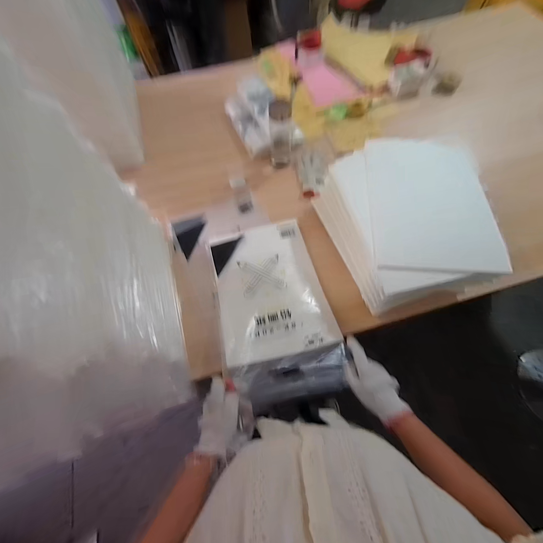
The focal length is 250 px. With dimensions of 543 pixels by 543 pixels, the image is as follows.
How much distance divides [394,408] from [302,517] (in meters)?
0.32

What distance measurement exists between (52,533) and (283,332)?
1.51m

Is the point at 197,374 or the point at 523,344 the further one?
the point at 523,344

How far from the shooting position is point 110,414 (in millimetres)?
302

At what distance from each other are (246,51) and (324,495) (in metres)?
2.70

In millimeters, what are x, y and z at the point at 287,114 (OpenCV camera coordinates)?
(44, -433, 697)

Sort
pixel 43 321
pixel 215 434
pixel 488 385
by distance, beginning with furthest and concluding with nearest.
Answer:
pixel 488 385, pixel 215 434, pixel 43 321

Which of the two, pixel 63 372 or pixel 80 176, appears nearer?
pixel 63 372

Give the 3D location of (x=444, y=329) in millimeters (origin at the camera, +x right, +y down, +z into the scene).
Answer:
(1016, 339, 1490)

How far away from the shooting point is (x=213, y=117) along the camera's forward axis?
5.216 feet

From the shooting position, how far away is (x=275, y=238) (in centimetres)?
71.7

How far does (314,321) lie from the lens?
585 millimetres

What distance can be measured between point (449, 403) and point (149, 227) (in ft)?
5.75

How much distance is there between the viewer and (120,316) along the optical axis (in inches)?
13.51

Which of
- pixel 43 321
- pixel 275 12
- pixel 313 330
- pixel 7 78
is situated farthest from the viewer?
pixel 275 12

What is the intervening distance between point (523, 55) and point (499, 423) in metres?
1.62

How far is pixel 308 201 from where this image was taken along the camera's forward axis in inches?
30.37

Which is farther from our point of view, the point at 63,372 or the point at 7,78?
the point at 7,78

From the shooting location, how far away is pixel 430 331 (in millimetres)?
1516

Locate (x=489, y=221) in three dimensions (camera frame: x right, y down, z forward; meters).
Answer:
(0.445, -0.102, 0.517)

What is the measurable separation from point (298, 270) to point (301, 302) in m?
0.09

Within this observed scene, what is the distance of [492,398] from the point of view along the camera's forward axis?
1.34 metres

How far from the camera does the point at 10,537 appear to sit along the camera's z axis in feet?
3.42
